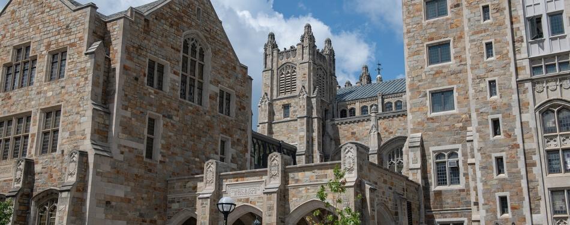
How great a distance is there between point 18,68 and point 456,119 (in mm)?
21303

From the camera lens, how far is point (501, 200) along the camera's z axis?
23688 mm

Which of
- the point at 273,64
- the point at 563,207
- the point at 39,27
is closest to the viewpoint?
the point at 563,207

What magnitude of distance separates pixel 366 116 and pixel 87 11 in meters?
30.8

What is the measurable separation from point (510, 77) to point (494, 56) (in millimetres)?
1330

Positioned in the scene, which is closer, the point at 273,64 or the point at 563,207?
the point at 563,207

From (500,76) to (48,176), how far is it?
20.1m

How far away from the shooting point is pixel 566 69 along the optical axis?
23234mm

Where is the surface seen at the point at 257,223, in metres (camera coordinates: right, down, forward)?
(-1.07, 4.24, 21.16)

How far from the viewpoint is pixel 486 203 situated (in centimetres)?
2394

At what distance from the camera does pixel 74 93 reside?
23734 mm

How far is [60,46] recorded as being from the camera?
82.2 feet

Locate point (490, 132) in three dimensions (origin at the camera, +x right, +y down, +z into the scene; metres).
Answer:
(9.03, 0.87, 24.33)

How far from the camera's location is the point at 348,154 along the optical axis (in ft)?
66.1

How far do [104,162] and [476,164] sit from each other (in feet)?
52.3

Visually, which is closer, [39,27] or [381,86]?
[39,27]

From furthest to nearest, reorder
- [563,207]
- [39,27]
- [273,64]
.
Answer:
[273,64] → [39,27] → [563,207]

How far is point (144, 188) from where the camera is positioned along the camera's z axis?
24.1 m

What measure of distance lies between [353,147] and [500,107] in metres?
8.34

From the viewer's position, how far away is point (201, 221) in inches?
898

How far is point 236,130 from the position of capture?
97.9ft

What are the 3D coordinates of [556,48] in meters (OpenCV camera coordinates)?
(11.52, -2.70, 23.50)

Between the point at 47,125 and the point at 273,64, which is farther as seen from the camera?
the point at 273,64
